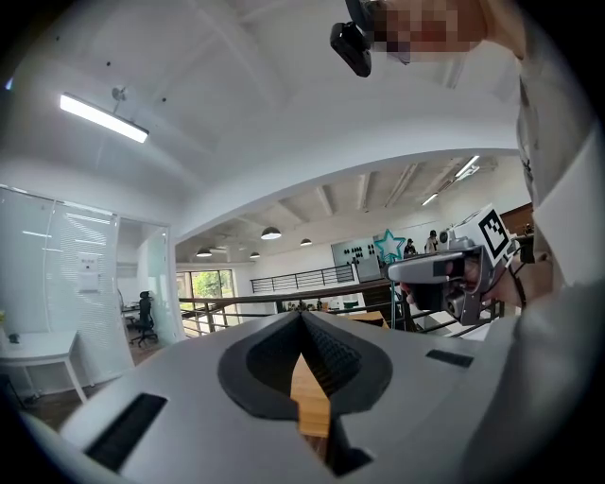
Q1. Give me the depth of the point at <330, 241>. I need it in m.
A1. Its depth is about 4.079 metres.

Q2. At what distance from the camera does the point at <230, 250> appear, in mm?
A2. 2980 millimetres.

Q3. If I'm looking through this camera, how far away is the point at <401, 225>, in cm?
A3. Roughly 363.2 centimetres.

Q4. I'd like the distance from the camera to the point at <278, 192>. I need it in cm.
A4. I'd say 99.4 centimetres.

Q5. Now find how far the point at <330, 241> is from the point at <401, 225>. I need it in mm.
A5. About 2165 millimetres apart.

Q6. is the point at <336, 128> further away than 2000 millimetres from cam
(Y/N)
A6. N

